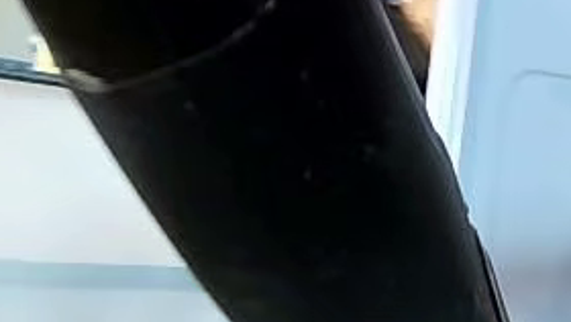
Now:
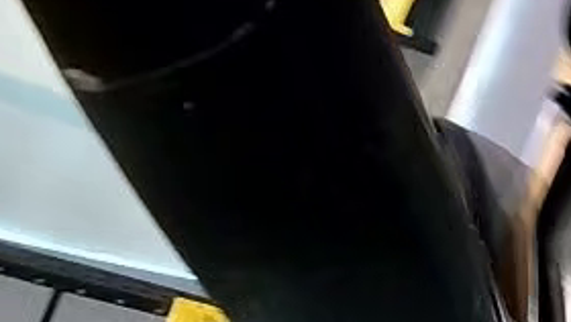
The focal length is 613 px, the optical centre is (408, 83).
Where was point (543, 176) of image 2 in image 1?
hidden
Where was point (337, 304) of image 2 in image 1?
on the gripper
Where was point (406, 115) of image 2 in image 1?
on the gripper
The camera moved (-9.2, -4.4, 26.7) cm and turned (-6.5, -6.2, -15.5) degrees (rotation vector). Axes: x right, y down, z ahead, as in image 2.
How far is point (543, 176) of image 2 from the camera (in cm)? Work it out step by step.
In image 1: hidden, so can't triangulate
Estimated depth: about 51.5 cm
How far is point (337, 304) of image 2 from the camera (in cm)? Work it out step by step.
In image 1: it moves with the camera, so can't triangulate
Estimated depth: about 7.7 cm
